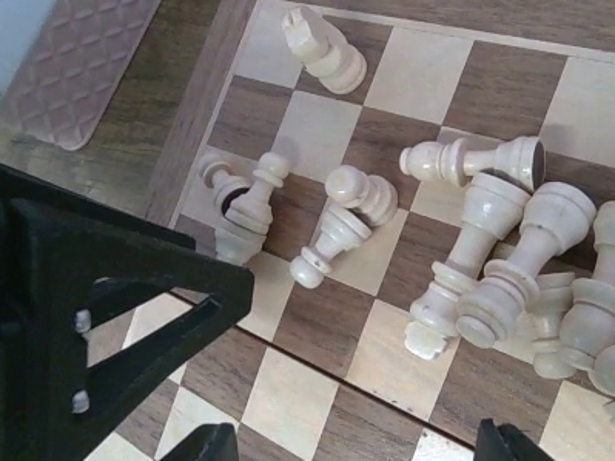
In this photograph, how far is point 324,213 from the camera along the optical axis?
0.193 metres

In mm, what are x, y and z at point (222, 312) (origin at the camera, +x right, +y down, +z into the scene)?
(-26, 25, 185)

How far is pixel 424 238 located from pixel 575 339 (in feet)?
0.195

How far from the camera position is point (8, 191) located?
0.168 m

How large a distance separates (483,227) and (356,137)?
0.062 metres

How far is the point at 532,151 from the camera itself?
16.0 centimetres

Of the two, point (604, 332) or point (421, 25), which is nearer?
point (604, 332)

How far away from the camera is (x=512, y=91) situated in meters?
0.183

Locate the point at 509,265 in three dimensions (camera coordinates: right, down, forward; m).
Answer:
(0.050, 0.009, 0.147)

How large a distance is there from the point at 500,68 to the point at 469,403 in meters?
0.103

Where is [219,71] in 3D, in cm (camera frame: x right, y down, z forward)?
(-3.5, -6.4, 24.7)

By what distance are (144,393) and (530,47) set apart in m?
0.153

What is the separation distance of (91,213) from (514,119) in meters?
0.130

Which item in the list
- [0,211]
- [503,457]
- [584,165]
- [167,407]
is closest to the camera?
[503,457]

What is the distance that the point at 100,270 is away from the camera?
141mm

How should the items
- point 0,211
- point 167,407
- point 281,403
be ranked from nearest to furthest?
point 0,211, point 281,403, point 167,407

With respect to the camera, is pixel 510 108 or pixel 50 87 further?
pixel 50 87

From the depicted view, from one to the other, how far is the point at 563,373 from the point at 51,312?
12.4 cm

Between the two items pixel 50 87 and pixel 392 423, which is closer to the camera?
pixel 392 423

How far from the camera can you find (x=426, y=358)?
0.556ft

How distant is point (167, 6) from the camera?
12.15 inches

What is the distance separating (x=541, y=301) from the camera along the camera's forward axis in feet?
0.497

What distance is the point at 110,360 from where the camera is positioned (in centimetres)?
16.6
